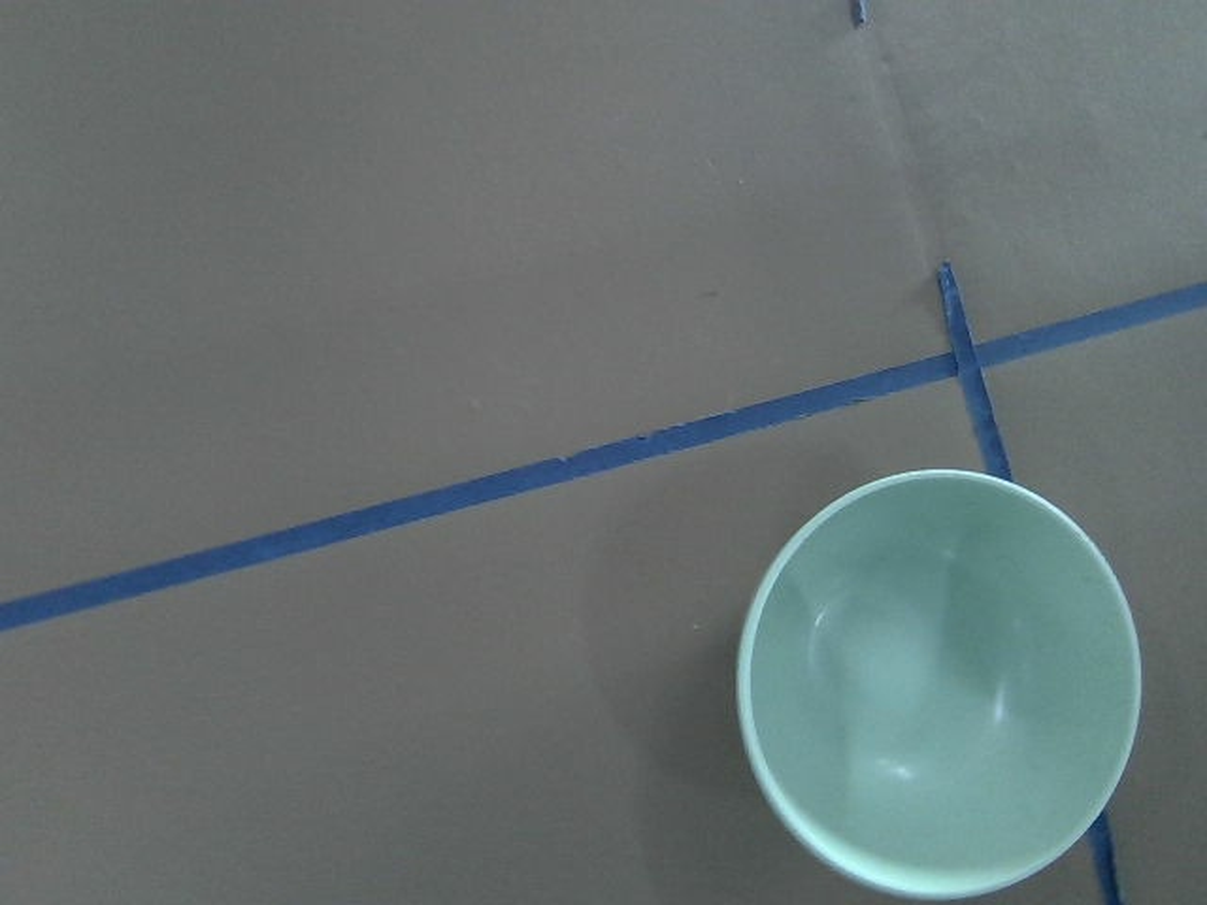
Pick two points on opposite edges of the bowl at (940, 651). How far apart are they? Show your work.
Real size ≈ 13.8 cm
Edge pixels: (738, 684), (1140, 684)
Apparent size = 1140 - 738 = 402 px
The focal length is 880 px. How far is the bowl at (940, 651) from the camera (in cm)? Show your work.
Distance from the camera = focal length · real size / apparent size = 880 · 13.8 / 402 = 30.2 cm
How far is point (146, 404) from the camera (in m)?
0.32
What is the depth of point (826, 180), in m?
0.35
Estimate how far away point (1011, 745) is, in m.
0.32
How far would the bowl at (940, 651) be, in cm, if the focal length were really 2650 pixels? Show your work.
Distance from the camera = focal length · real size / apparent size = 2650 · 13.8 / 402 = 91.0 cm
